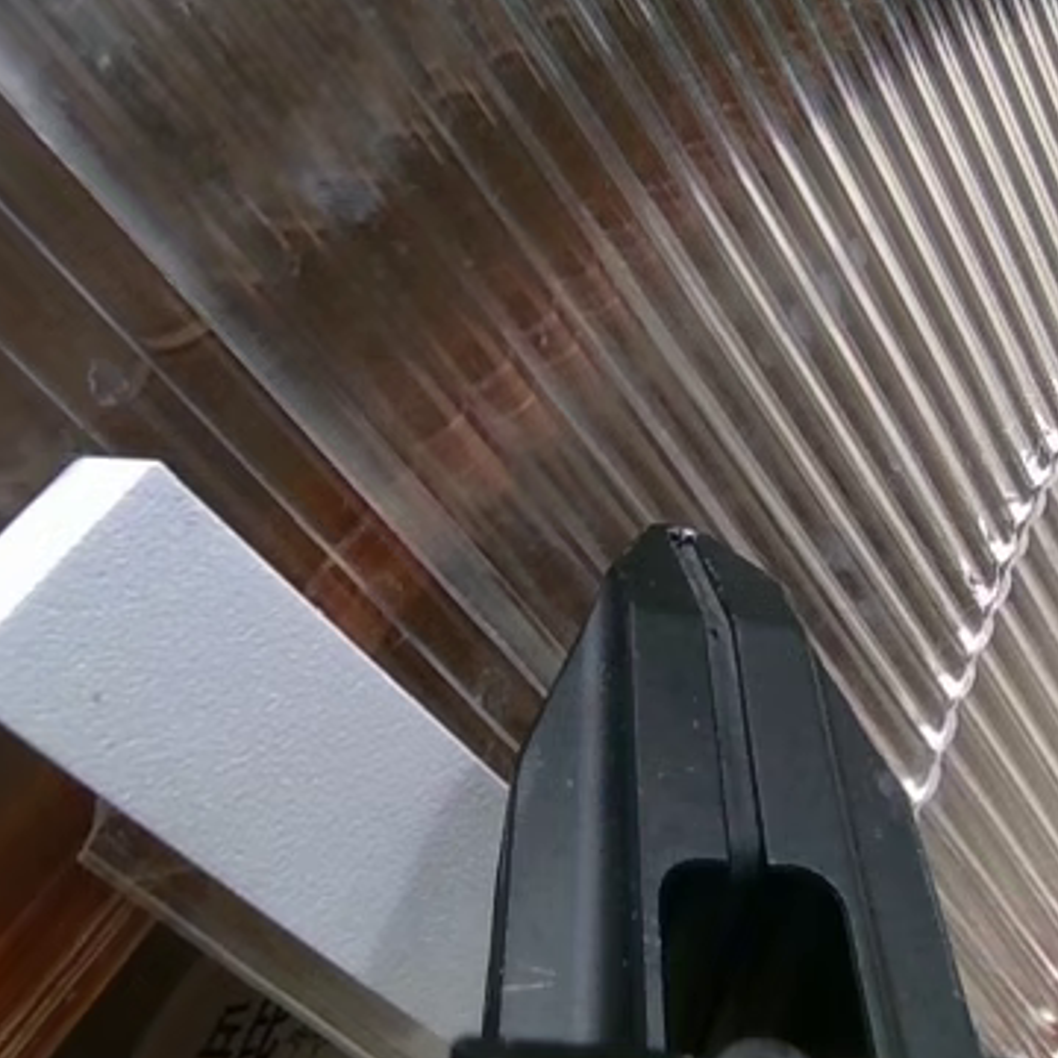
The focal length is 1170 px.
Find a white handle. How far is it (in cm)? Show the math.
Position in the image: (218, 712)
Edges: (174, 847), (356, 646)
Size in the image = √((356 − 174)² + (847 − 646)²) = 271 px
Actual size ≈ 1.7 cm
Distance from the camera = focal length × actual size ÷ size in the image = 1170 × 1.7 ÷ 271 = 7.3 cm
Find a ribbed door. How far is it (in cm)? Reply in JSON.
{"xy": [836, 210], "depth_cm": 14.2}
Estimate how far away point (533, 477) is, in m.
0.112
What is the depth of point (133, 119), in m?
0.089
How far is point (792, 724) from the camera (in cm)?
8.0
